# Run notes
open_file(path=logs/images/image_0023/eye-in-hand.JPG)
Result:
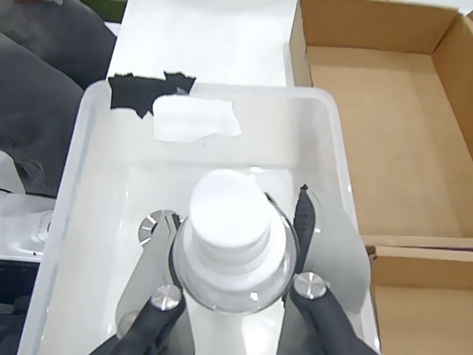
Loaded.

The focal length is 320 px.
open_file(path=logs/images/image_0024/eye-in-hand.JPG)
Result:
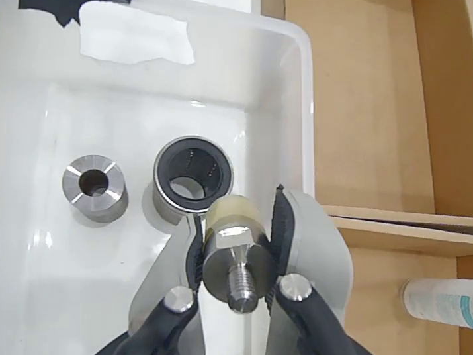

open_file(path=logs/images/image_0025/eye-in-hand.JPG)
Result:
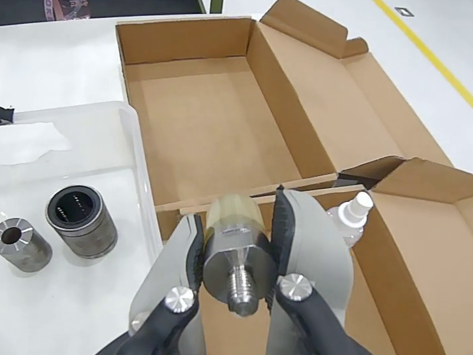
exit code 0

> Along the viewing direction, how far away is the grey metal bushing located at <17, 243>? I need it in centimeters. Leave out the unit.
29.0
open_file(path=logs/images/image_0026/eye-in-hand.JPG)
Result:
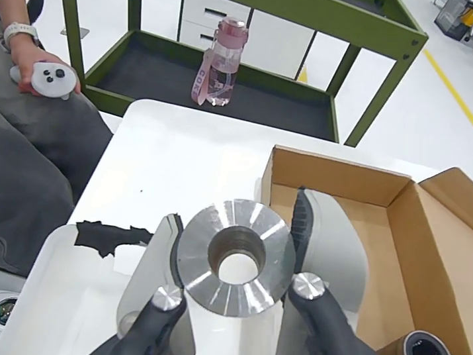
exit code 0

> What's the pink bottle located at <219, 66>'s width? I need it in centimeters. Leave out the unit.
9.9
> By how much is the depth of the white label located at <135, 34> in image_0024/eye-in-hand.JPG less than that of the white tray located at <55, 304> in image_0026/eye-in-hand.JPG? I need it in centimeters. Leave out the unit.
10.3
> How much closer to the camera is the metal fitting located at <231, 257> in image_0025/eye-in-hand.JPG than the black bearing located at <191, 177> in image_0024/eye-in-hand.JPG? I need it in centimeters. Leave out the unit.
13.0
